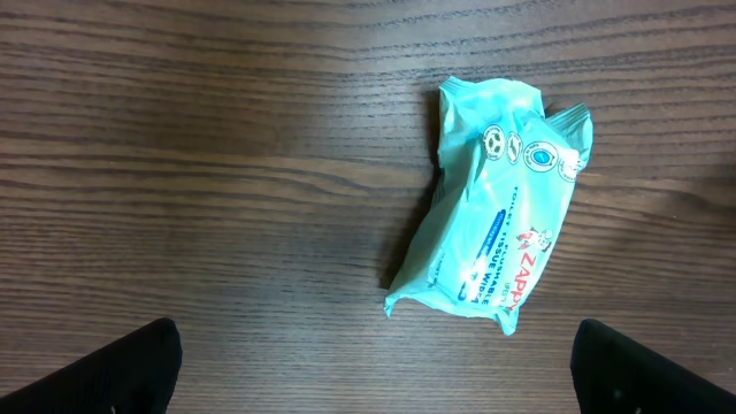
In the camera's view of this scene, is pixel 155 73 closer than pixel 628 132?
Yes

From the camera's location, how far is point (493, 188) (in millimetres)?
163

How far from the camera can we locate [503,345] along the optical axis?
0.229 meters

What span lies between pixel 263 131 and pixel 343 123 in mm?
38

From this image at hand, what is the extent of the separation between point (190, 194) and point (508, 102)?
155mm

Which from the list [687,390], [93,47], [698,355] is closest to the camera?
[687,390]

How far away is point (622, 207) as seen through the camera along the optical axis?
0.208 metres

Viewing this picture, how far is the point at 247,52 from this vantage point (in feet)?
0.552

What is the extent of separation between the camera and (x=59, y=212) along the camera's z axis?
0.181m

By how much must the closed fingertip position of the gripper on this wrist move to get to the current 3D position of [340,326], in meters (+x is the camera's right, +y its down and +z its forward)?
(-0.015, 0.034, 0.119)

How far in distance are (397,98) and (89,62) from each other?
13.9 cm

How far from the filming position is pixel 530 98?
159 millimetres

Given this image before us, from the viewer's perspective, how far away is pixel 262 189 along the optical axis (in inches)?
7.36

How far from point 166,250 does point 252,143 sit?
0.238ft

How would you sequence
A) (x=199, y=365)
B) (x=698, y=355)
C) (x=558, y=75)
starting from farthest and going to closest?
(x=698, y=355), (x=199, y=365), (x=558, y=75)

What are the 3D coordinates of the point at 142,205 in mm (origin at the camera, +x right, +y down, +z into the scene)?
(-112, -1, 183)

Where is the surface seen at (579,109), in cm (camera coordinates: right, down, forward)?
(10.1, -4.8, 17.9)

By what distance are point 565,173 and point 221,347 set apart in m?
0.201

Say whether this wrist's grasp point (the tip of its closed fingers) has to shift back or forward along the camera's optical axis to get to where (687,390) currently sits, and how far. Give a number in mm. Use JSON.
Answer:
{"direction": "back", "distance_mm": 34}

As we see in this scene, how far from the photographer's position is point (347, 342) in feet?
0.715

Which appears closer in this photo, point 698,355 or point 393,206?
point 393,206

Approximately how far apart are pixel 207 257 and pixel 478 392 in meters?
0.186

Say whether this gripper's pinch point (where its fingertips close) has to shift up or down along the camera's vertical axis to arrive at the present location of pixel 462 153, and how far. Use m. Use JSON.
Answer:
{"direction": "up", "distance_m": 0.058}

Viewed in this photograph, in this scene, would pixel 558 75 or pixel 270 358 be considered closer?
pixel 558 75

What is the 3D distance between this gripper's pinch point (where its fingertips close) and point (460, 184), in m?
0.097

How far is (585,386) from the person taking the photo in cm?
8.1

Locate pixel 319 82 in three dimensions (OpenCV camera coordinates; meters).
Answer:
(-0.024, -0.059, 0.175)
